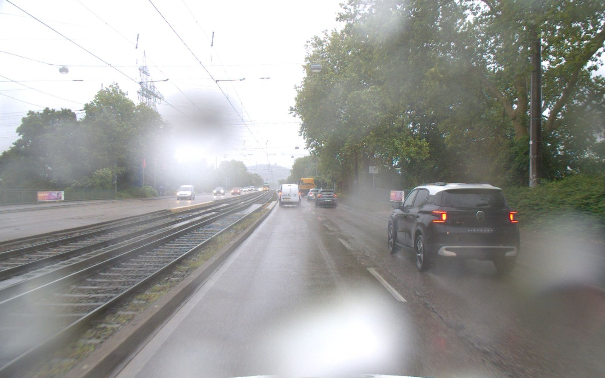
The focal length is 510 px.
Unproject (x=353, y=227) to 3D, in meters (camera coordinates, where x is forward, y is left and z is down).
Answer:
(19.45, -1.77, 1.52)

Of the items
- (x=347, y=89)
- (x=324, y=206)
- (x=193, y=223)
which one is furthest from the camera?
(x=347, y=89)

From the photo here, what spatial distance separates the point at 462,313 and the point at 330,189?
3158 centimetres

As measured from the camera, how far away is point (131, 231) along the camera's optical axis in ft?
64.9

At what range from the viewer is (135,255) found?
13075 millimetres

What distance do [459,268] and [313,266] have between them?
8.99ft

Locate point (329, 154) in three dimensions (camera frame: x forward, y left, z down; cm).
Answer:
(7319, -322, -434)

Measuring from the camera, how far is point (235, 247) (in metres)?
12.4

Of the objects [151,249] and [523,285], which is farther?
[151,249]

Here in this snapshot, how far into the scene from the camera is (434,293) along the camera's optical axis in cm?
816

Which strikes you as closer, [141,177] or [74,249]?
[74,249]

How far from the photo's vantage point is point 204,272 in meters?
8.43

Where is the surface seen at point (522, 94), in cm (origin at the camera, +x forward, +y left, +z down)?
(1814, -768, -309)

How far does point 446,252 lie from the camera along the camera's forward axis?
8439 millimetres

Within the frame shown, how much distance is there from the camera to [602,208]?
45.8 ft

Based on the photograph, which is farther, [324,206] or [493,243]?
[324,206]

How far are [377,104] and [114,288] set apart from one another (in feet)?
145

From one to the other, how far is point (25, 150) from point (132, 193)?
13988mm

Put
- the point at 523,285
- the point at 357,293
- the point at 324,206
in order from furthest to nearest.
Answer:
the point at 324,206 → the point at 523,285 → the point at 357,293

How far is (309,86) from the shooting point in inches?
2083

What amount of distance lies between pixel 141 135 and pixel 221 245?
60494mm

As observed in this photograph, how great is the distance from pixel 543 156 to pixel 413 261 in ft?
39.0

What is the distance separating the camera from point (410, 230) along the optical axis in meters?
8.64
